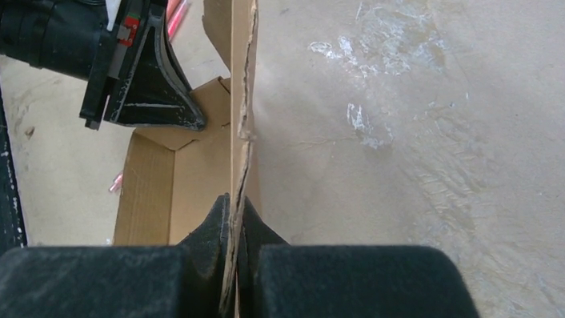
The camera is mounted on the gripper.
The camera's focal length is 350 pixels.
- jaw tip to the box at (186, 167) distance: 18.8 centimeters
